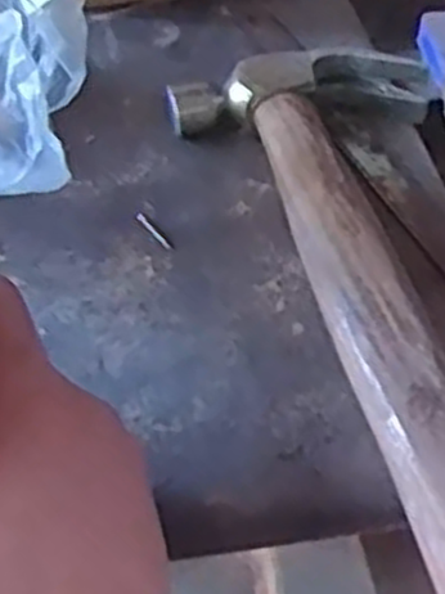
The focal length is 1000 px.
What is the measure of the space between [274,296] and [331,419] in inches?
2.63

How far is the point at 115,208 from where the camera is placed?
463 mm

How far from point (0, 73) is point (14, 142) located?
2.8cm

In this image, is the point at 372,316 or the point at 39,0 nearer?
the point at 372,316

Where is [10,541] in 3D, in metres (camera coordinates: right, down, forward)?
(-0.057, 0.066, 0.272)

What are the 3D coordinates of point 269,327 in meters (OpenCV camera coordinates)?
(0.019, 0.012, 0.405)

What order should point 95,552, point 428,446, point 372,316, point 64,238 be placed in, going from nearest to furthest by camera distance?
1. point 95,552
2. point 428,446
3. point 372,316
4. point 64,238

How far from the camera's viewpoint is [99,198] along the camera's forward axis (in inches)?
18.44

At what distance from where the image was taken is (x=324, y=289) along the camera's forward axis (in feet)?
1.29

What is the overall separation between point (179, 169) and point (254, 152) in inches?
1.48

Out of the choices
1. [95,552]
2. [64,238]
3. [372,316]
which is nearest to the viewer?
[95,552]

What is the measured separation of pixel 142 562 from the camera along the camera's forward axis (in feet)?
0.96

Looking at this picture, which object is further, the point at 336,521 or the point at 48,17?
the point at 48,17

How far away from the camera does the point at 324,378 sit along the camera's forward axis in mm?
386

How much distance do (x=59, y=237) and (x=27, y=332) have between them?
0.475 feet

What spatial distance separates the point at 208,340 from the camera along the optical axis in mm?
401

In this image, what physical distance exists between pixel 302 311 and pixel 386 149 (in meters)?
0.12

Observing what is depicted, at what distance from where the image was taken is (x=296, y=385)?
1.260 ft

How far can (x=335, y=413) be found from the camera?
0.37 meters

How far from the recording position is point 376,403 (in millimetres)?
350

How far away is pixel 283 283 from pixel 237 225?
0.04m

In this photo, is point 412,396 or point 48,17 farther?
point 48,17

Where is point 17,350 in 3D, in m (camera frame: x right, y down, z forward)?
(-0.062, 0.016, 0.303)
